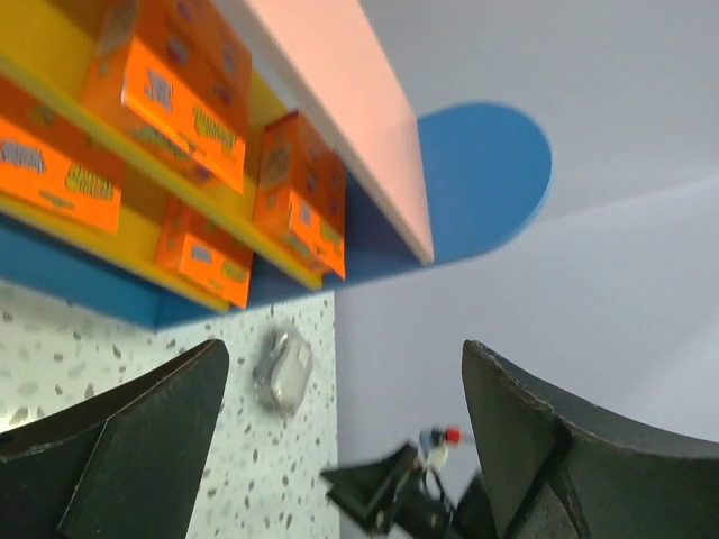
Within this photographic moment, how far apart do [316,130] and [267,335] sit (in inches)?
19.01

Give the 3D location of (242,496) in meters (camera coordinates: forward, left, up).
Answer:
(0.681, 0.196, -0.351)

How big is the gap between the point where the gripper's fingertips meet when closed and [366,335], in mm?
952

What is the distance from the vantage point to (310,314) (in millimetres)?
1002

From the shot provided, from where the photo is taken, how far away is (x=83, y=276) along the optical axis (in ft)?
1.680

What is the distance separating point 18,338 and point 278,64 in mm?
415

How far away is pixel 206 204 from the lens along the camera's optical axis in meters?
0.346

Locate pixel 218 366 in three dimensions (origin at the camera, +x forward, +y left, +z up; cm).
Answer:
(13.7, 4.6, -2.9)

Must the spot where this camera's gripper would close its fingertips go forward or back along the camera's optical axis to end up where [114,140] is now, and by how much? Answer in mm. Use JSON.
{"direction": "forward", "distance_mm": 130}

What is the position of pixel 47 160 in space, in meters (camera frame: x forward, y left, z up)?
(0.322, 0.238, 0.084)

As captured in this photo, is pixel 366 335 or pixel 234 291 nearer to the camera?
pixel 234 291

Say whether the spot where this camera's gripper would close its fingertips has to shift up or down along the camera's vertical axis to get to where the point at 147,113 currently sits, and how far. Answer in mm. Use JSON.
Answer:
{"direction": "up", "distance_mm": 116}

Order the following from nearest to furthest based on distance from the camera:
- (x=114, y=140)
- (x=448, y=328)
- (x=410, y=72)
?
(x=114, y=140) < (x=410, y=72) < (x=448, y=328)

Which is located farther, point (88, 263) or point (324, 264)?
point (88, 263)

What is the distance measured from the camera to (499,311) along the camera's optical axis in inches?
38.21

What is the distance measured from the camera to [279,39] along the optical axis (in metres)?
0.225

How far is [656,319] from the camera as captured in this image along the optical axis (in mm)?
831

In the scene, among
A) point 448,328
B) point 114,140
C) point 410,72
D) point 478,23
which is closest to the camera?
point 114,140

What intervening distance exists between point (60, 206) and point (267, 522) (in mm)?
613

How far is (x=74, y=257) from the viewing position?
1.662 feet

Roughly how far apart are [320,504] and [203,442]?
2.810 ft

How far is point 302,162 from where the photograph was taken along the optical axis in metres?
0.419

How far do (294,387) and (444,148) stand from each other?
49.7 cm

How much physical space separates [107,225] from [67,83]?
13.6 cm

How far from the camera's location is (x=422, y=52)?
0.614 metres

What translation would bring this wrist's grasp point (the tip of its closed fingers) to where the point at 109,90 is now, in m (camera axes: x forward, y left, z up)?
(0.095, 0.136, 0.127)

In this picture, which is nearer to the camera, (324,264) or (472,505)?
(324,264)
